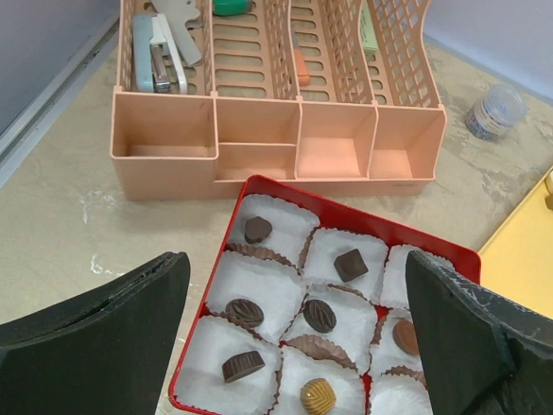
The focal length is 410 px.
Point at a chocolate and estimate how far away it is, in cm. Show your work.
Pixel: (242, 363)
Edges: (222, 373), (260, 357)
Apparent size = sqrt((260 - 222)**2 + (373 - 357)**2) = 41 px
Physical size ~ 3.4 cm
Distance from the camera = focal length * physical size / apparent size = 410 * 3.4 / 41 = 34.0 cm
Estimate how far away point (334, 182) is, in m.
0.420
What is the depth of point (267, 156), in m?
0.407
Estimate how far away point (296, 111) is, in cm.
39.3
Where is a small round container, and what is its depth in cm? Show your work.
Pixel: (498, 110)
Edges: (474, 135), (517, 91)
Apparent size = sqrt((517 - 474)**2 + (135 - 91)**2) = 62 px
Physical size ~ 7.8 cm
Distance from the camera = focal length * physical size / apparent size = 410 * 7.8 / 62 = 51.6 cm
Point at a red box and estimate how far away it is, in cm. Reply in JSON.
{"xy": [339, 216], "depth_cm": 40.6}
